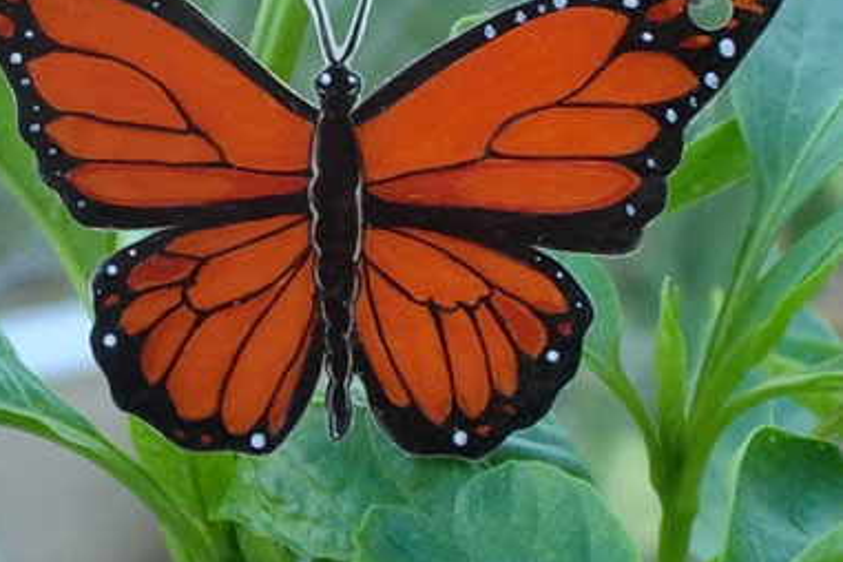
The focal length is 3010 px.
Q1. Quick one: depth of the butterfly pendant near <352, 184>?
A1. Roughly 21.3 cm

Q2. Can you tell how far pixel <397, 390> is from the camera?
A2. Roughly 21.9 cm

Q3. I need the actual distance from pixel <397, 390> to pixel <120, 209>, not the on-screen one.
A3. Roughly 2.4 cm

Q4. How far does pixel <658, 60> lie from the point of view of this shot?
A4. Roughly 21.4 cm

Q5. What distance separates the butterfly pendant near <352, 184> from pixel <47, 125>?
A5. Roughly 2.2 cm

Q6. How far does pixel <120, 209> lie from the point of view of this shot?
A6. Roughly 21.4 cm

